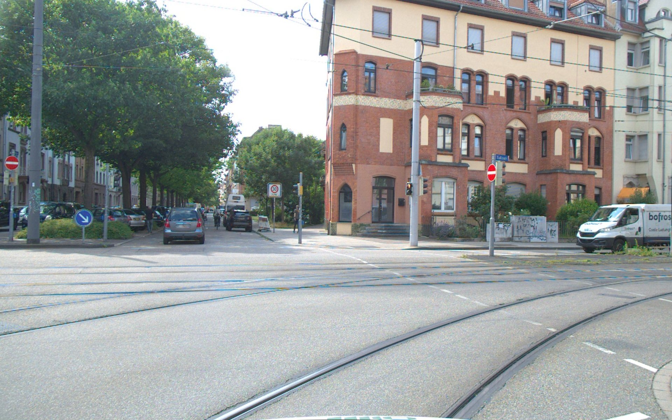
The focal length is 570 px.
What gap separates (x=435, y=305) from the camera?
9.30 meters

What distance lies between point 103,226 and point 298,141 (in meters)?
28.6

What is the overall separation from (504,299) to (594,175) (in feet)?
108

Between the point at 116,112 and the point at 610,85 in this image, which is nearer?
the point at 116,112

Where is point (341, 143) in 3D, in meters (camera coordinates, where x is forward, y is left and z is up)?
(35.00, -0.01, 3.71)

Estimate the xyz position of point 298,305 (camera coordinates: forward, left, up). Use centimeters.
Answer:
(893, 69, -149)

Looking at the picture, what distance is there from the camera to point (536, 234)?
31.9m

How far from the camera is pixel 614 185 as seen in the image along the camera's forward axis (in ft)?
140

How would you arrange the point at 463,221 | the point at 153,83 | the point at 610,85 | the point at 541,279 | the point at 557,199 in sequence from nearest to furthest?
1. the point at 541,279
2. the point at 153,83
3. the point at 463,221
4. the point at 557,199
5. the point at 610,85

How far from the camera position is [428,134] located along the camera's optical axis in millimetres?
34381

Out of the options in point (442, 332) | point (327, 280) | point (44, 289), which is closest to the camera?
point (442, 332)

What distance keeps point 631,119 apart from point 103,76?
37429mm

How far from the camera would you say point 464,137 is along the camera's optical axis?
125 feet

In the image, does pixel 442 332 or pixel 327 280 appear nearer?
pixel 442 332

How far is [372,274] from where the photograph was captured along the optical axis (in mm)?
13827

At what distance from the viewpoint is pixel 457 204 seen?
35.1 meters

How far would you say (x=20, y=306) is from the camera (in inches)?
338

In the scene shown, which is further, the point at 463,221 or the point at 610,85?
the point at 610,85

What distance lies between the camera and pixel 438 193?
3760 cm

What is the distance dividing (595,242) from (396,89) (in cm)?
1550

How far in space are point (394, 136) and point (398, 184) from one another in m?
2.94

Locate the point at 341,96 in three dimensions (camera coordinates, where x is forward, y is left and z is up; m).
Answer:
(34.82, -0.01, 6.45)

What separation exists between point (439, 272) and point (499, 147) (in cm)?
2605
